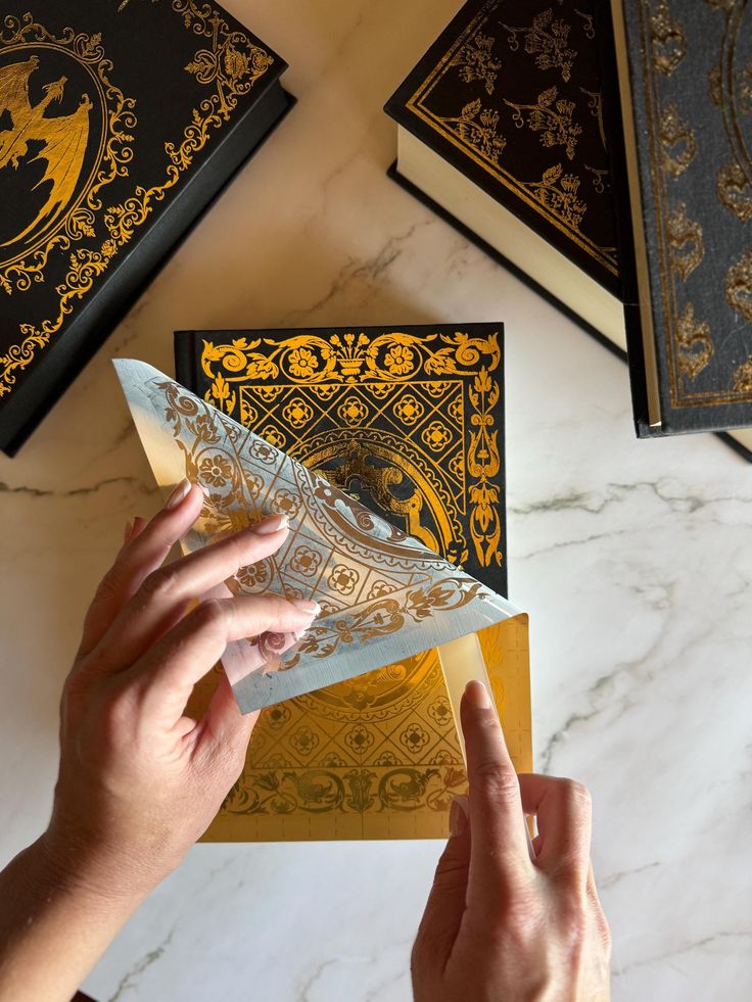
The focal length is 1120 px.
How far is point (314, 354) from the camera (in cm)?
48.2
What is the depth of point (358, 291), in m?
0.51
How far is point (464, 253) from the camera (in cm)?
50.3
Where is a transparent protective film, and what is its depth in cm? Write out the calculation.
Location: (314, 556)
Endpoints: (114, 363), (415, 654)
Apparent size = sqrt((415 - 114)^2 + (654 - 363)^2) = 419 px
Real size: about 16.6 cm
Distance = focal length * real size / apparent size = 1120 * 16.6 / 419 = 44.4 cm
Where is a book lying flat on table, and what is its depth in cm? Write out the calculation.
Location: (421, 487)
Endpoints: (372, 835), (376, 328)
Apparent size = sqrt((376 - 372)^2 + (835 - 328)^2) = 507 px
Real size: about 21.7 cm
Distance = focal length * real size / apparent size = 1120 * 21.7 / 507 = 47.9 cm
